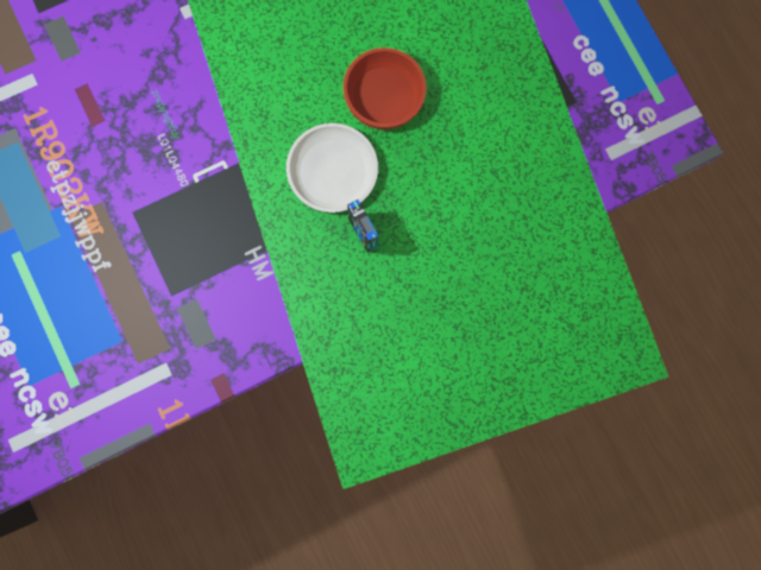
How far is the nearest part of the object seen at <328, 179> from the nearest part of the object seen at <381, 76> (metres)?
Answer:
0.010 metres
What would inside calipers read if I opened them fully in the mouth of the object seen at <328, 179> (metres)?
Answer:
0.092 metres
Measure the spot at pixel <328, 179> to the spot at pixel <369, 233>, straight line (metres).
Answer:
0.106 metres
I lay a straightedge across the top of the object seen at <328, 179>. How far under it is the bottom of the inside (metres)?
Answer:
0.016 metres
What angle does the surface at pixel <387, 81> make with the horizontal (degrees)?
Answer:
0 deg
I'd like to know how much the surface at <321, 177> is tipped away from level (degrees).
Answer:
0 deg
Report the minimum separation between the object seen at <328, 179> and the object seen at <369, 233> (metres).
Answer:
0.005 metres
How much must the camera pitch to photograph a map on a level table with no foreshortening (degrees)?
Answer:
8 deg
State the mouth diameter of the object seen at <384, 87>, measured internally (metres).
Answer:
0.082 metres
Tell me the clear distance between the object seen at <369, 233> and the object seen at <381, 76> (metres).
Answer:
0.091 metres
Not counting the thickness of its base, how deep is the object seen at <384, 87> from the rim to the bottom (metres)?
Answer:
0.026 metres
